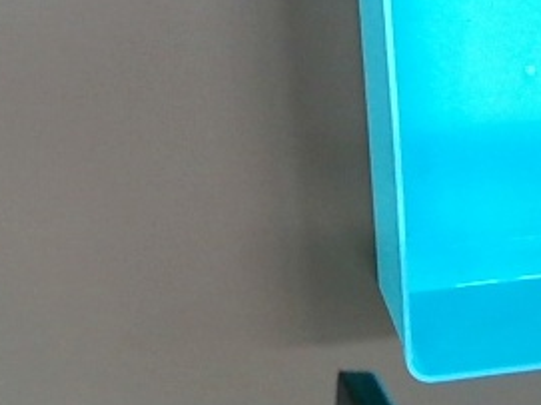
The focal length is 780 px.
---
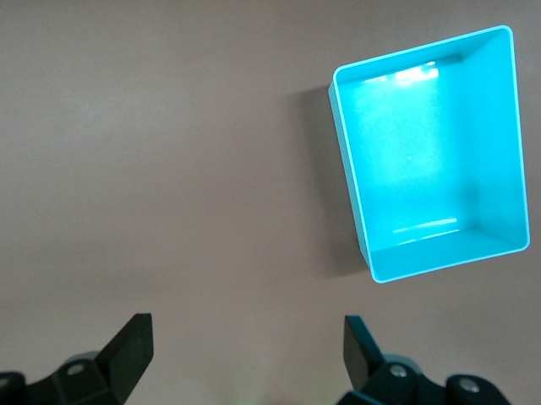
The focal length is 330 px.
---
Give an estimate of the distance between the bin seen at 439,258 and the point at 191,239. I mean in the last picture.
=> Approximately 41.5 cm
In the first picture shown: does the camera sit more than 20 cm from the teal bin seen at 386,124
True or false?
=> True
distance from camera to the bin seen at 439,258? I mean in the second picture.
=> Approximately 50.5 cm
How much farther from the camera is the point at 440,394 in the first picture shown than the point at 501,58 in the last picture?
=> 16.3 cm
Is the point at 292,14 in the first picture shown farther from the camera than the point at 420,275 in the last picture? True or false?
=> False
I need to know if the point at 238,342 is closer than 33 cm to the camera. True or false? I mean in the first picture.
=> False
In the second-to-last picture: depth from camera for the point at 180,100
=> Approximately 52.2 cm
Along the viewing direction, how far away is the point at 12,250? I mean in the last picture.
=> Approximately 59.0 cm
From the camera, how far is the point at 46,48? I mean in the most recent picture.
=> Approximately 52.3 cm
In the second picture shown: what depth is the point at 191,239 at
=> Approximately 58.8 cm
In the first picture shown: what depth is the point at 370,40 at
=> Approximately 49.4 cm
